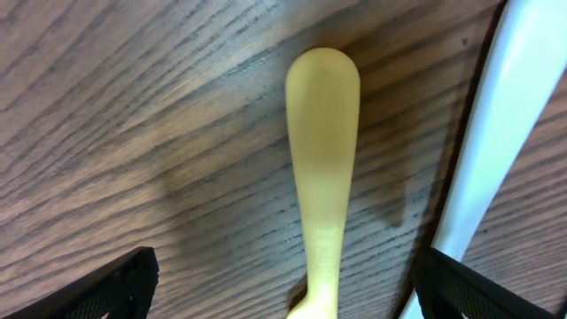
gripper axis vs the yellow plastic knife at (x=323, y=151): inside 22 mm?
nope
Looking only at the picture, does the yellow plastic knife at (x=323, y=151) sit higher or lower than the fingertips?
higher
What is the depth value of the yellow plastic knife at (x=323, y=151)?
about 92 mm
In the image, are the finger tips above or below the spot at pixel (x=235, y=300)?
above
